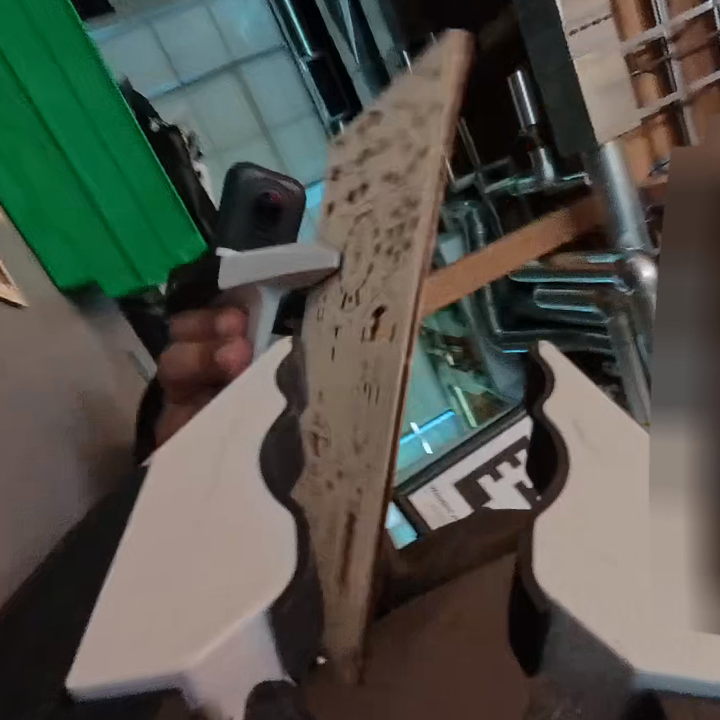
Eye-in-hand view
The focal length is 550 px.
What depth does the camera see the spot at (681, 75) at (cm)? Around 286.4 centimeters
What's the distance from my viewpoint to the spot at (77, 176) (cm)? Around 40.3 centimeters
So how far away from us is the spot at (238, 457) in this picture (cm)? Around 9.6 centimeters
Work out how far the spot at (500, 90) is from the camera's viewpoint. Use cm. Around 393.6 centimeters
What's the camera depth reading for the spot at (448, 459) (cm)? Around 86.2 centimeters
